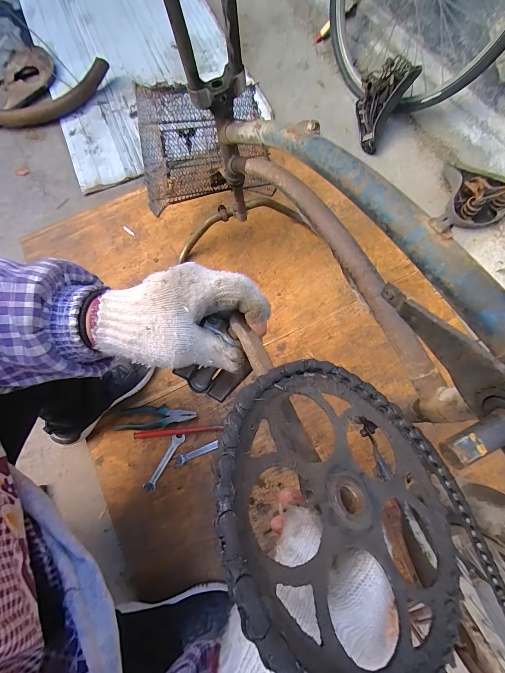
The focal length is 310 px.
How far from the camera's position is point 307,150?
297mm

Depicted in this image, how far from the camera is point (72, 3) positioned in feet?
3.456

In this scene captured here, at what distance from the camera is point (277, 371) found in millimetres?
216

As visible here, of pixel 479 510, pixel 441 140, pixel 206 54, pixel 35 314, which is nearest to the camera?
pixel 35 314

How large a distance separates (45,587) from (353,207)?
1024 mm

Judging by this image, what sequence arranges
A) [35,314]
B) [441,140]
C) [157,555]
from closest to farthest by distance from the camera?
[35,314], [157,555], [441,140]

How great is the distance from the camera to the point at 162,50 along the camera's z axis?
1.097 meters

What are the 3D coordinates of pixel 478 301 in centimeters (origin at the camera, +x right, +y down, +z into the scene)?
(14.2, -2.2, 19.4)

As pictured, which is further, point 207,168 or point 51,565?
point 207,168

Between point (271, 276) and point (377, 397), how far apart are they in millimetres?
651

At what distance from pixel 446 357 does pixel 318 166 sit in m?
0.201

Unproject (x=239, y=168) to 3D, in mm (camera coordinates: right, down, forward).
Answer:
(-24, -294, 540)

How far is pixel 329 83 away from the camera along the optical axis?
1108mm

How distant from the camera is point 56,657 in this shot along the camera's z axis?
30.2 cm

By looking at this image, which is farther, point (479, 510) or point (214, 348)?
point (479, 510)

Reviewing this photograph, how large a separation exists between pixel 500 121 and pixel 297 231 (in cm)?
71.5

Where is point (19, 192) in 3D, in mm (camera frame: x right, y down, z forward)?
(-723, -448, 958)

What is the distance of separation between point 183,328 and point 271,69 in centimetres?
136.2

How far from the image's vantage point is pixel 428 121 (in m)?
1.029

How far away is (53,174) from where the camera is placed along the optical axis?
3.216ft

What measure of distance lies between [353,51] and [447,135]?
0.451 m

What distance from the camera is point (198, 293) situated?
239 millimetres

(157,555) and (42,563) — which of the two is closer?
(42,563)
